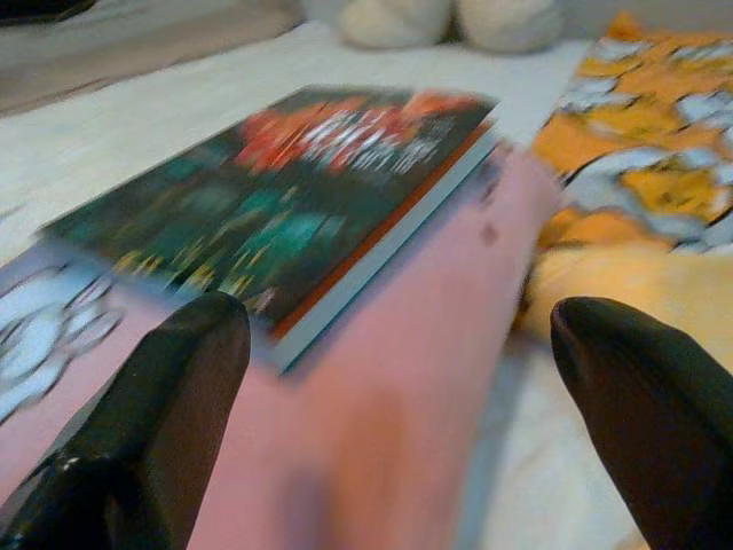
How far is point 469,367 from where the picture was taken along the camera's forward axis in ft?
0.638

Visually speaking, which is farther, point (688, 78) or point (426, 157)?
point (688, 78)

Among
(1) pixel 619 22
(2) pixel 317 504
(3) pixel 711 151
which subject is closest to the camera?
(2) pixel 317 504

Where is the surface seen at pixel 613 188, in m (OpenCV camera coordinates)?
(0.232, -0.078, 0.438)

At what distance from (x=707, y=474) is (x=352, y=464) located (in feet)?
0.341

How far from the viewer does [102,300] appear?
17.7 cm

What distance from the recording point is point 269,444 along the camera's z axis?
142 mm

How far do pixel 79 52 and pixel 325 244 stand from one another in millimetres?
963

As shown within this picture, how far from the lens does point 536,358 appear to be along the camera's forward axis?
0.295 metres

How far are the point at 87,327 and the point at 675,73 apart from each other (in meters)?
0.869

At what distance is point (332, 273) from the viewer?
0.168m

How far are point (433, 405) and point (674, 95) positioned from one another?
2.279 ft

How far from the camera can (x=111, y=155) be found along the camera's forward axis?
0.609 metres

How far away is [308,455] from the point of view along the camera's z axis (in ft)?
0.469

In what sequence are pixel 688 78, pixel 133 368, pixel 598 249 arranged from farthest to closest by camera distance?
pixel 688 78, pixel 598 249, pixel 133 368

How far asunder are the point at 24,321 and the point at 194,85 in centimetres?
77.7

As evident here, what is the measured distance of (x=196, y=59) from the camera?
39.60 inches

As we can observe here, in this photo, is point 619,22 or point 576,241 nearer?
point 576,241

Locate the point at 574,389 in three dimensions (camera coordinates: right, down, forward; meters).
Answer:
(0.043, 0.024, 0.096)

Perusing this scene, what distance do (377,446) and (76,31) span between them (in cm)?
103.1

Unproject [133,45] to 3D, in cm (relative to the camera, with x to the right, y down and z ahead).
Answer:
(-47.6, -46.0, 94.4)

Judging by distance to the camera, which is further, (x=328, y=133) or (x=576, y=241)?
(x=576, y=241)

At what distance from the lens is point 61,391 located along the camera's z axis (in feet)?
0.513
